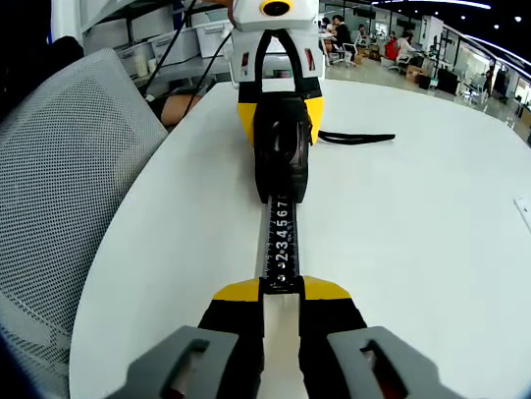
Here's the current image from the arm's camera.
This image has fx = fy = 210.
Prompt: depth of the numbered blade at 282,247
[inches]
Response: 5.4

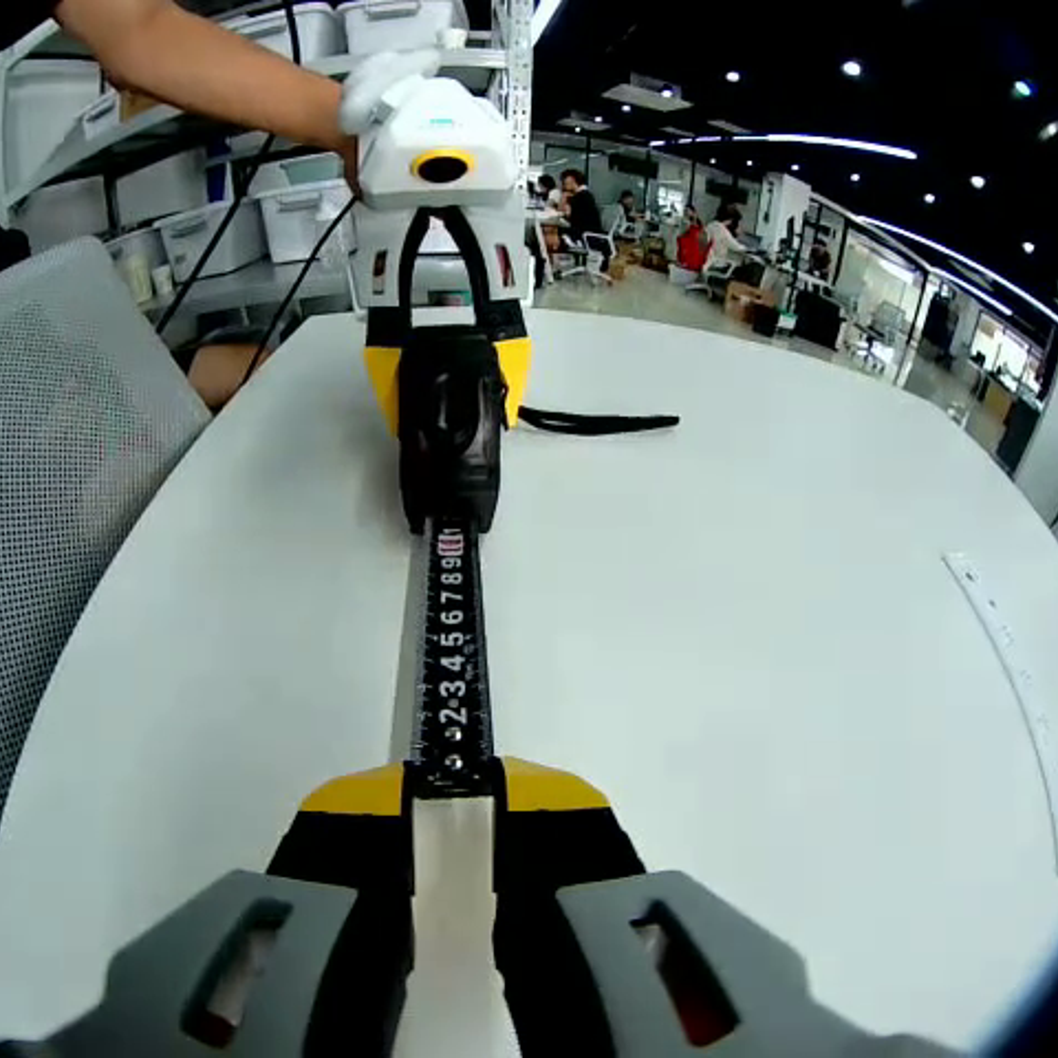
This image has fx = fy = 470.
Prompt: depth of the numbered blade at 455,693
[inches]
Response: 5.4

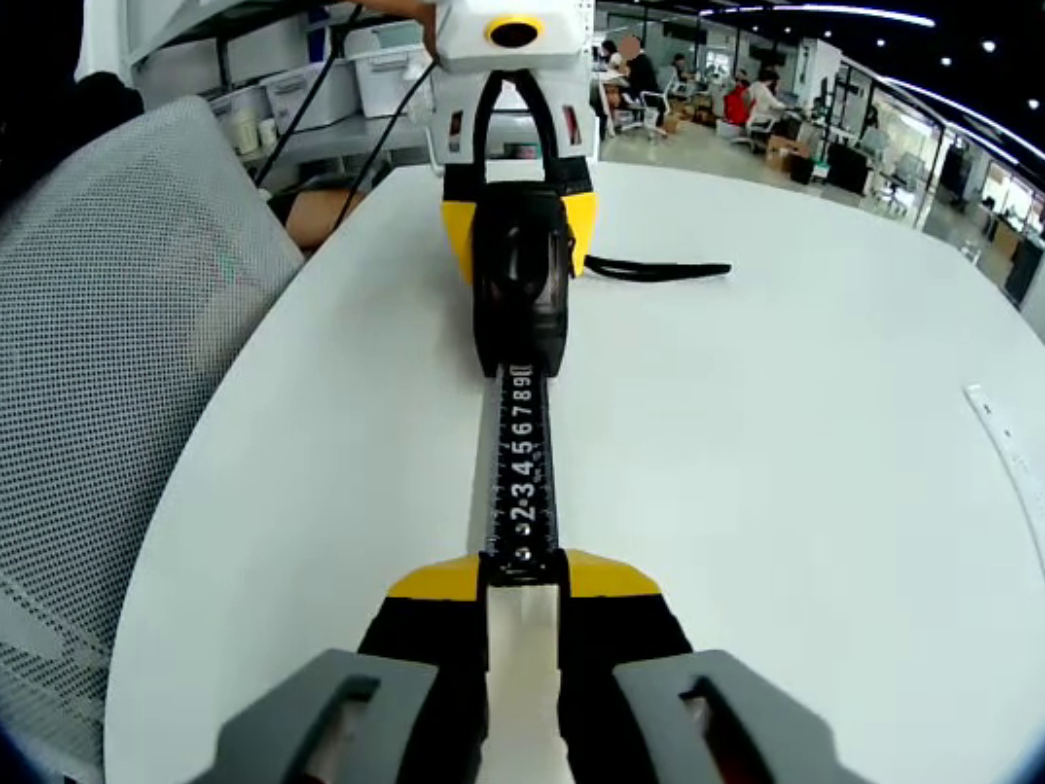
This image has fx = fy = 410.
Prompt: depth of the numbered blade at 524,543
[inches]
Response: 4.8

